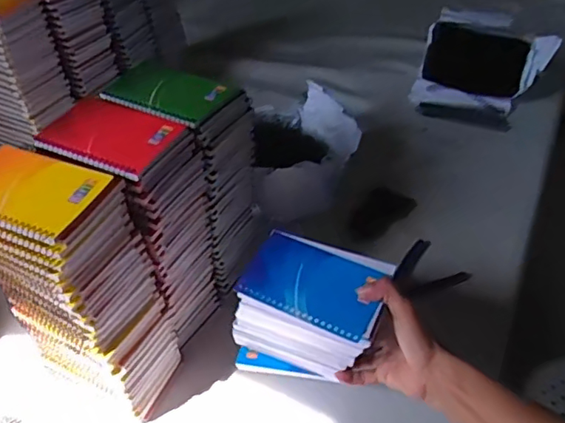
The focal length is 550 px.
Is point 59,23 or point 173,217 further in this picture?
point 59,23

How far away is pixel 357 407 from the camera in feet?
1.971

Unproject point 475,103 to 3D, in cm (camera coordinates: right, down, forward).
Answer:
(35.2, -19.7, 100.3)

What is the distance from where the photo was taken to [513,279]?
72.0 cm

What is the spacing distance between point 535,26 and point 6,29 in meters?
1.235

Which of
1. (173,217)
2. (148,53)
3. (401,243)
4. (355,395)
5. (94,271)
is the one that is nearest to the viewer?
(94,271)

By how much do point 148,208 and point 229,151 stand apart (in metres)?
0.130

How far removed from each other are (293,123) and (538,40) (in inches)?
18.27

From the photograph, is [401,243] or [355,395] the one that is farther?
[401,243]

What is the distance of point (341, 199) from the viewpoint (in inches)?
31.28

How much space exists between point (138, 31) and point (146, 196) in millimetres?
570

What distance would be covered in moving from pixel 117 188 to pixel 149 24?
618 mm

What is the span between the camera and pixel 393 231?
31.66 inches

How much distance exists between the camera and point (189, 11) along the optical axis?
1.473 meters

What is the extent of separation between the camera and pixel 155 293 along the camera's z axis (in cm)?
56.8

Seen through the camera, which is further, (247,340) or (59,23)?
(59,23)

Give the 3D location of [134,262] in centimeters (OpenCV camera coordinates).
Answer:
(-14.2, 4.9, 52.7)

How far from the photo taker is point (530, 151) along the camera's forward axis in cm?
92.8

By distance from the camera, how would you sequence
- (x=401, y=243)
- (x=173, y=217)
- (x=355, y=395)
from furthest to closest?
(x=401, y=243)
(x=355, y=395)
(x=173, y=217)

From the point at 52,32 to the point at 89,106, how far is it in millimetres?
291

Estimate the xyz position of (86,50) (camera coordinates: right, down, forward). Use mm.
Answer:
(-306, -252, 859)

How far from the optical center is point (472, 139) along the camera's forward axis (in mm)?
973

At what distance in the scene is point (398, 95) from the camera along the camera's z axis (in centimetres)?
107.3
